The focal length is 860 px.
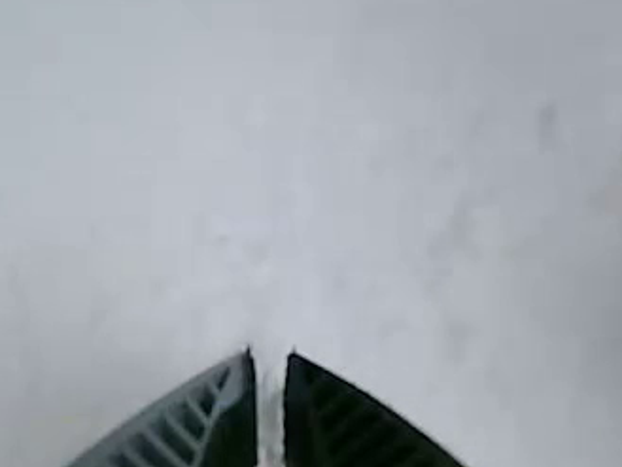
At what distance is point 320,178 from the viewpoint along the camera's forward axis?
0.22 m

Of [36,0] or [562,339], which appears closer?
[562,339]

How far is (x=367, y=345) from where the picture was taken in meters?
0.20

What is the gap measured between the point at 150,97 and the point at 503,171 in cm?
10.0

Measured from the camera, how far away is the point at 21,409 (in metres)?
0.21

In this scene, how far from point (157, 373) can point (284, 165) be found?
62 millimetres

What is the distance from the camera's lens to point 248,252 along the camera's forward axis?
0.710 ft

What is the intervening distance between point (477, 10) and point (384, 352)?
10.1 centimetres

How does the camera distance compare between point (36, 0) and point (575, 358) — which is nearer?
point (575, 358)

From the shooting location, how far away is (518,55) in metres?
0.23

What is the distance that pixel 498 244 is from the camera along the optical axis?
20.7 centimetres

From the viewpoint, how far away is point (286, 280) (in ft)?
0.69

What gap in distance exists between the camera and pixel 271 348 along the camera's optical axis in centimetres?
20.5

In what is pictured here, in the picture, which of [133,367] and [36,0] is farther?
[36,0]

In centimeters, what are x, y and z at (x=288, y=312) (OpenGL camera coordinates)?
(-0.5, -1.9, -20.8)

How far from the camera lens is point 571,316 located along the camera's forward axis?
19.7cm

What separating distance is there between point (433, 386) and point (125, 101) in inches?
4.66

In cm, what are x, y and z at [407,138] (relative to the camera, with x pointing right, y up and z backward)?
(2.5, 2.5, -22.3)

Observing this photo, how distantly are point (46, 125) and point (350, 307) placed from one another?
105 mm

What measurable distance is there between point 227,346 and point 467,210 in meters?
0.07

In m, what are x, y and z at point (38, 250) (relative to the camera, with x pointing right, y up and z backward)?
(-0.072, -0.005, -0.226)
